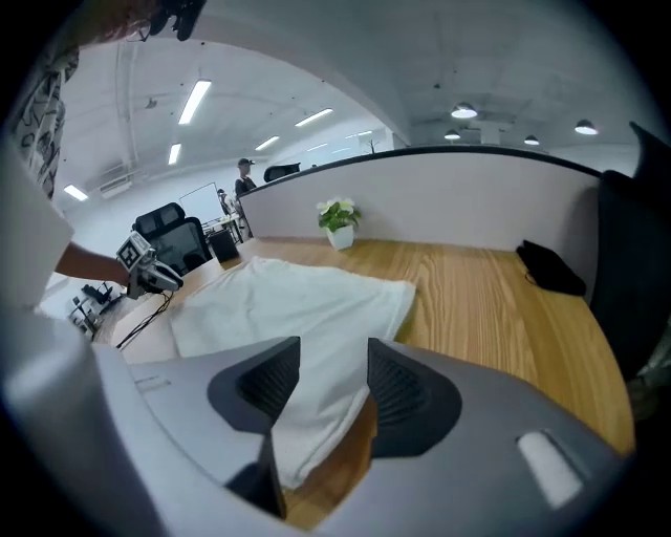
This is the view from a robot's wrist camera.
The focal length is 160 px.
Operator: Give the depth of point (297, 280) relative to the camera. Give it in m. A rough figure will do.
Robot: Around 0.35 m.
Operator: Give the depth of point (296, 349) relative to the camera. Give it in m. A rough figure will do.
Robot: Around 0.09 m.
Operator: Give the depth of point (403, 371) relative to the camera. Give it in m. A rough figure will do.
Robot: Around 0.06 m.
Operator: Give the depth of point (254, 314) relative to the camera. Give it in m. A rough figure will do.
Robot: Around 0.26 m.
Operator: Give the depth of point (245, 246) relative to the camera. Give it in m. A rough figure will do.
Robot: Around 0.70 m.
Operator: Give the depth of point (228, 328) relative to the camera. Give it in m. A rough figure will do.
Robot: Around 0.23 m.
